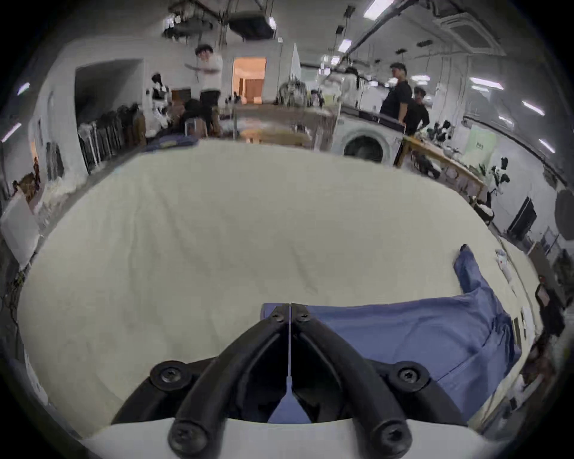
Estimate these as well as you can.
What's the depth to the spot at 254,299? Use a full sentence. The spot at 254,299 is at a depth of 0.208 m.
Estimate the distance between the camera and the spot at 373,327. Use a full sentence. The range from the camera to the spot at 373,327 is 0.199 m.
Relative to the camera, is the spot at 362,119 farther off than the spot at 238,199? Yes.
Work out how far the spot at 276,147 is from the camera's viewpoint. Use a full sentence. The estimated depth of the spot at 276,147 from the camera is 0.658 m.
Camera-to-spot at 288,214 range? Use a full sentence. The spot at 288,214 appears at a camera distance of 0.343 m.
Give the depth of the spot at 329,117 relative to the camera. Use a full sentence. The picture puts the spot at 329,117 at a depth of 1.159 m.
